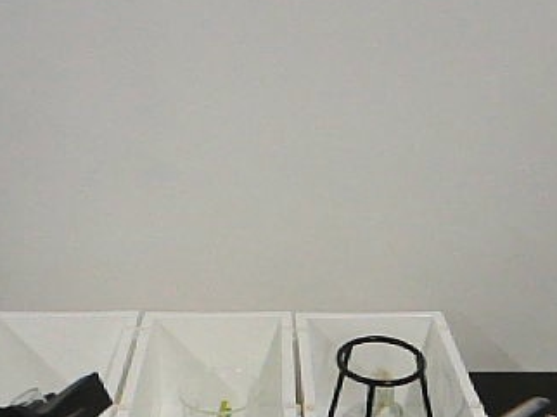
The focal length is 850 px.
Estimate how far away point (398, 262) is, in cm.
93.1
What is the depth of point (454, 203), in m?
0.90
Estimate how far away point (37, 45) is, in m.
0.83
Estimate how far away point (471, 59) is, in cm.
84.6
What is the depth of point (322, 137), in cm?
87.5
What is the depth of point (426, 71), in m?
0.85
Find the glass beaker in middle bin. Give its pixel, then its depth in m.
(203, 402), 0.902 m
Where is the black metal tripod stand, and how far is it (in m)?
(343, 355), 0.887 m
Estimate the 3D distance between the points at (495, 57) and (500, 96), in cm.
3.8
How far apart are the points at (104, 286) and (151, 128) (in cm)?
18.7
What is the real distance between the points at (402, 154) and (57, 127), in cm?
35.2
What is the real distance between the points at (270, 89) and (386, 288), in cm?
25.4
